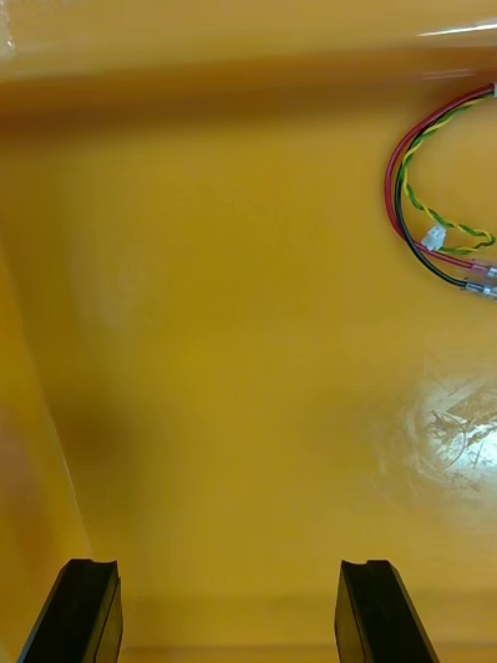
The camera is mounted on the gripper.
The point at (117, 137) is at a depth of 152 mm.
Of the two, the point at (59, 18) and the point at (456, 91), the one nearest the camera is the point at (59, 18).
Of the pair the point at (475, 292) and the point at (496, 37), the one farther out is the point at (475, 292).
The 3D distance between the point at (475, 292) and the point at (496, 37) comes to 101 mm.
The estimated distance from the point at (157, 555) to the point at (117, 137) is 185 mm.
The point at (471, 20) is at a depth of 84 mm.
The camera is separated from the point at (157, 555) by 230 mm.
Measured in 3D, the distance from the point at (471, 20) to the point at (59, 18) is 70 mm.
